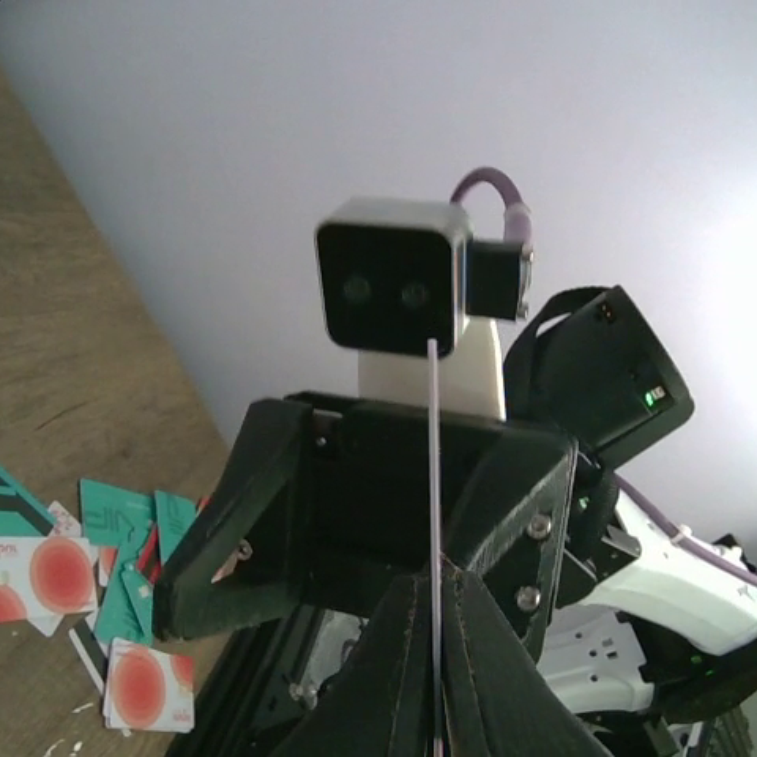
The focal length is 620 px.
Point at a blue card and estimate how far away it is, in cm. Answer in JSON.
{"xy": [115, 511], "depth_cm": 50.8}
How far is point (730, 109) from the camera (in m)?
0.651
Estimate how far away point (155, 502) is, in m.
0.553
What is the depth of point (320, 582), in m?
0.199
